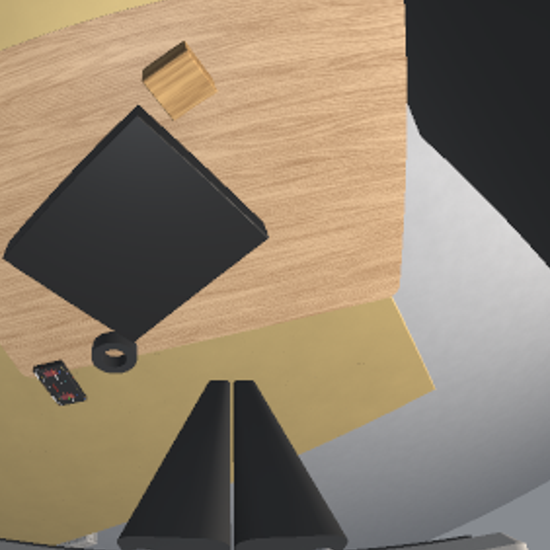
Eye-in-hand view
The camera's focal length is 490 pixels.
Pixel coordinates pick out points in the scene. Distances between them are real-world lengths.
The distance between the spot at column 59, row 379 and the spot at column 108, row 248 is 9.4 in.
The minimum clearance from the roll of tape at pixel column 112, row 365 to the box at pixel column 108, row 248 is 0.7 in.
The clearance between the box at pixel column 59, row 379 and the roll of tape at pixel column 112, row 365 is 1.8 in.
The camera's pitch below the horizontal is 49 degrees.
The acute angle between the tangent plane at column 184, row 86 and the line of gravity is 90 degrees.
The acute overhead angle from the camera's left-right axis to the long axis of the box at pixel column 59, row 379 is 82 degrees.
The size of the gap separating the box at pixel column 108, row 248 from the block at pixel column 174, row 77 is 0.8 in.
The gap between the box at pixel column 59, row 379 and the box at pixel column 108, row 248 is 4.3 in.
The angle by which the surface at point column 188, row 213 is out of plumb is 90 degrees.
